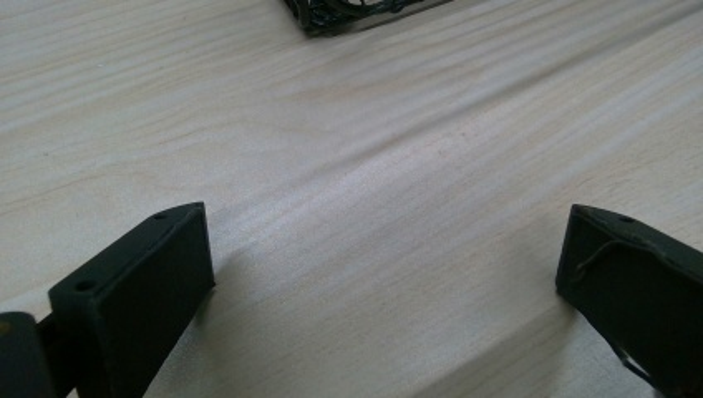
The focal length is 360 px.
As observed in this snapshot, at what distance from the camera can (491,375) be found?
90 millimetres

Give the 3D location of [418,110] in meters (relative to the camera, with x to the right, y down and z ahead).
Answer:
(0.023, -0.031, 0.126)

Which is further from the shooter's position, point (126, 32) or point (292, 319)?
point (126, 32)

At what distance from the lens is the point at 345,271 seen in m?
0.10

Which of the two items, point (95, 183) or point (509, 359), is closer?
point (509, 359)

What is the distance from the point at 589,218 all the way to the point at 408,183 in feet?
0.17

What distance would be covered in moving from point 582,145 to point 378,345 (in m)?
0.09

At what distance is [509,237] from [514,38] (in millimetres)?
84

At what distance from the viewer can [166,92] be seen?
0.429 ft

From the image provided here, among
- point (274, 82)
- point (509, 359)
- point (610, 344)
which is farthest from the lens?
point (274, 82)

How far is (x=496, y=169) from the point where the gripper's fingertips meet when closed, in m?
0.04

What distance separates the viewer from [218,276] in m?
0.10

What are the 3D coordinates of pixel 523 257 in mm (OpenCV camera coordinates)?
(49, 17, 103)

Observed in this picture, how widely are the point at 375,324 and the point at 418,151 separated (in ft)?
0.18

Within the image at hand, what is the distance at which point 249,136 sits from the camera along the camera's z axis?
12.2 centimetres

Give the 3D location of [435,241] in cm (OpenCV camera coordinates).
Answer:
(2.4, 1.2, 10.5)

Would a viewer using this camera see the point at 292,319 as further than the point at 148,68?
No

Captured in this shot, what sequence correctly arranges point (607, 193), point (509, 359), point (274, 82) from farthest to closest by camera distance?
point (274, 82) → point (607, 193) → point (509, 359)

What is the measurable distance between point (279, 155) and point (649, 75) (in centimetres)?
13.9

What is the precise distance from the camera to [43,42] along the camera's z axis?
0.469 ft

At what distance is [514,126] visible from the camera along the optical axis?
4.84 inches

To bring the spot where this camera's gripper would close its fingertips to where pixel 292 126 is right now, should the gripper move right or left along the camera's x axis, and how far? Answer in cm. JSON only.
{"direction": "left", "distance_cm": 3.0}

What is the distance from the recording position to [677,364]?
59 mm

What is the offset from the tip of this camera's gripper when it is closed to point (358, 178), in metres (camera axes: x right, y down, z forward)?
(-0.007, -0.014, 0.001)

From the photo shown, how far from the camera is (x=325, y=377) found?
9.0cm

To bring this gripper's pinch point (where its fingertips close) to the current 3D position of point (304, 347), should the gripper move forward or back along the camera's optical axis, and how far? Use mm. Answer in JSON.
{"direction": "back", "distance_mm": 20}

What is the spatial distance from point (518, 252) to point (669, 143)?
69 mm
